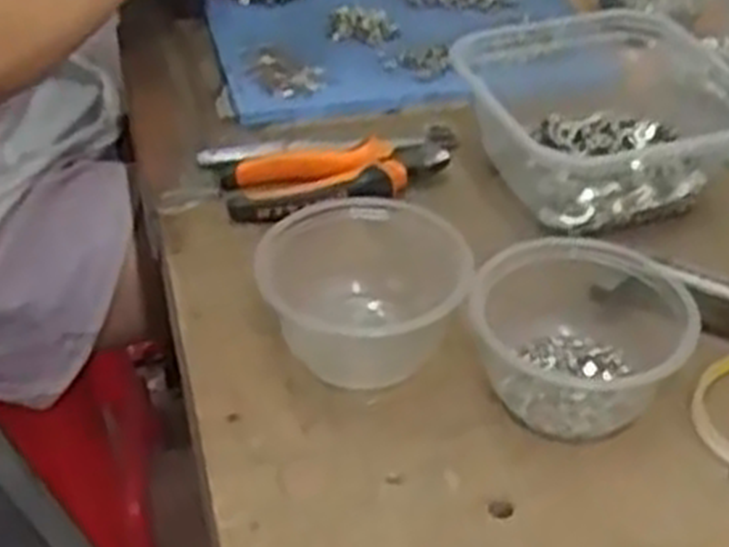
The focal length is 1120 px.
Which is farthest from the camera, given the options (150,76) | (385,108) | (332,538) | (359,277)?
(150,76)

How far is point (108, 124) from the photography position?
40.77 inches

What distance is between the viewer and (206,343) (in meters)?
0.64

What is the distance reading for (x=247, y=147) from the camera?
779 mm

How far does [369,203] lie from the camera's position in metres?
0.64

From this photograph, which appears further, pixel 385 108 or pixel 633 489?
pixel 385 108

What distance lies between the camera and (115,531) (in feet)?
3.96

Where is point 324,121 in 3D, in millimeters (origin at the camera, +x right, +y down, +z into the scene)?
(-30, -112, 826)

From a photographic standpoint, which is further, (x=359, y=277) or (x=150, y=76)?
(x=150, y=76)

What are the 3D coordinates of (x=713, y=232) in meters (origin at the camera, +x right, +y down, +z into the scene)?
(0.235, -0.028, 0.755)

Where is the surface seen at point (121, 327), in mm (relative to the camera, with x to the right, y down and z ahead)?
(-210, 47, 970)

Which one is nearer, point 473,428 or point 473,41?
point 473,428

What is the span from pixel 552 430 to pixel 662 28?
0.38m

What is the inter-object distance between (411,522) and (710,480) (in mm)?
155

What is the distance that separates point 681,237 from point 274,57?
0.34 m

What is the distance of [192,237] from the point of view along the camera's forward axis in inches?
28.63

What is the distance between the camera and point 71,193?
0.97 metres

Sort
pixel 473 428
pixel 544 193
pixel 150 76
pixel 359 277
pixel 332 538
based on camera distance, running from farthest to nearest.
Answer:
pixel 150 76
pixel 544 193
pixel 359 277
pixel 473 428
pixel 332 538

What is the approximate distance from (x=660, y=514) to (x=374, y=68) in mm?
435

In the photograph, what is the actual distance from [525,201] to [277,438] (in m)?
0.26

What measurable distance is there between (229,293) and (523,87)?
286 mm

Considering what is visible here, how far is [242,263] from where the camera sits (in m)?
0.69

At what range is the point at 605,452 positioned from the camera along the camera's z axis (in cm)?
58.2
